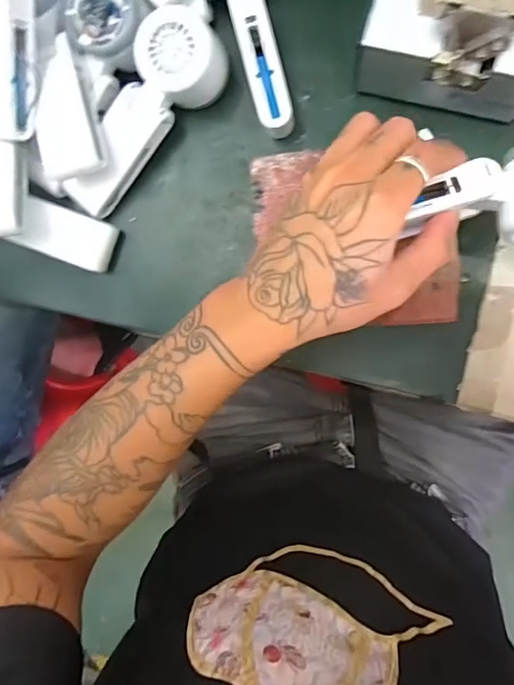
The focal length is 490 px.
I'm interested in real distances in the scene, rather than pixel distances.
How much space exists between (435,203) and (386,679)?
0.26m

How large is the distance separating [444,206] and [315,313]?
103 millimetres

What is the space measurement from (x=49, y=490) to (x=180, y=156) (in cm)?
26.7

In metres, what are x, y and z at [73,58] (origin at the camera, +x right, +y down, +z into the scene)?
(-0.135, -0.210, 0.354)

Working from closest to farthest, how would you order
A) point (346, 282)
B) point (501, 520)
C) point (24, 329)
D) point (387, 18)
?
point (346, 282) < point (387, 18) < point (24, 329) < point (501, 520)

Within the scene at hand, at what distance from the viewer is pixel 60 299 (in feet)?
1.40

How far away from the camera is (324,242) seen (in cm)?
25.3

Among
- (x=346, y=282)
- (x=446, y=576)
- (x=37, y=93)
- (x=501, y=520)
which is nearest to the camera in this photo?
(x=346, y=282)

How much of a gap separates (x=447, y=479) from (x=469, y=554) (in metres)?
0.09

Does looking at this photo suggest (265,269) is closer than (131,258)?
Yes

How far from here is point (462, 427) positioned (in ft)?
1.83

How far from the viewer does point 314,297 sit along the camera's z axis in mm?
262

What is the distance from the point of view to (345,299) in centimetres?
26.2

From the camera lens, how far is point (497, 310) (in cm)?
37.5

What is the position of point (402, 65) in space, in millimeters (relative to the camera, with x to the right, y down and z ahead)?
(108, -206, 347)

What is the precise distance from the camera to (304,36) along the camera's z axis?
37.9 cm

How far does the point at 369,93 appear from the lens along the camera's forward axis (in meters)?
0.36

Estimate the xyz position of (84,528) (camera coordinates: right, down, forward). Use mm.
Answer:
(-106, 114, 312)

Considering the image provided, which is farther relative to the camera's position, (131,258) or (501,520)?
(501,520)

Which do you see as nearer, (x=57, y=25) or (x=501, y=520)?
(x=57, y=25)

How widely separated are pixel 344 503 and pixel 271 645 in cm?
24.2

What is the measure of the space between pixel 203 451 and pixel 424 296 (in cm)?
32.1

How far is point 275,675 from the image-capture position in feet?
0.81
